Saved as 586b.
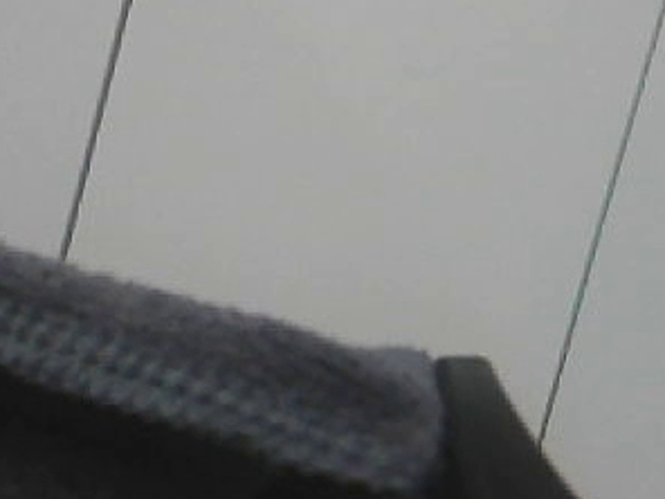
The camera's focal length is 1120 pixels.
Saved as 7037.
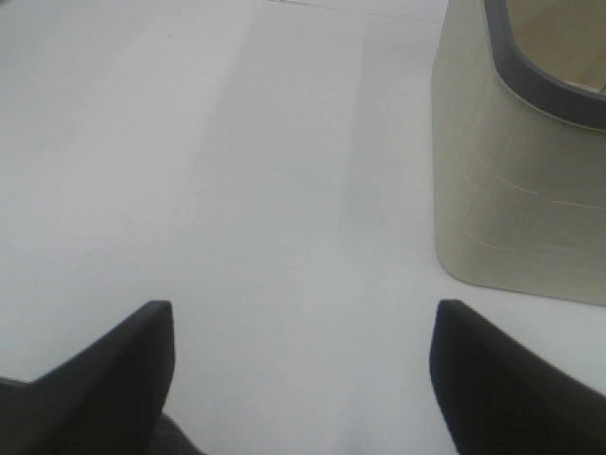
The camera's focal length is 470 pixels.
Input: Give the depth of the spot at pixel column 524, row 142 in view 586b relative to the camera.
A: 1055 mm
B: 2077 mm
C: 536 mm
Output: C
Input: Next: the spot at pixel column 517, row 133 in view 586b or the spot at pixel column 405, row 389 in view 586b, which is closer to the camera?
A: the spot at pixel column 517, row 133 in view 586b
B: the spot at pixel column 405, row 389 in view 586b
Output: B
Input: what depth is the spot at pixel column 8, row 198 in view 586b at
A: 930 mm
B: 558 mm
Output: B
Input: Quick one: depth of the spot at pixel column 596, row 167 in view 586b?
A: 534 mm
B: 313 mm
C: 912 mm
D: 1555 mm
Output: A
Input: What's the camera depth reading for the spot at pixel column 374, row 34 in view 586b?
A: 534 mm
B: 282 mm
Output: A
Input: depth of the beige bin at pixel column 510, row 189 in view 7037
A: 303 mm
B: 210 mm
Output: A
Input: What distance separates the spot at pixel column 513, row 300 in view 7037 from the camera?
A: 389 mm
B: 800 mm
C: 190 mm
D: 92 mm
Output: A
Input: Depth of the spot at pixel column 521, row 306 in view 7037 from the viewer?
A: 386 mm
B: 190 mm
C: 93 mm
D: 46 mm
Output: A
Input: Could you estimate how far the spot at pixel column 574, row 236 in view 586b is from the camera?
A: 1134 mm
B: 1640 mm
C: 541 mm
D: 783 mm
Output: C
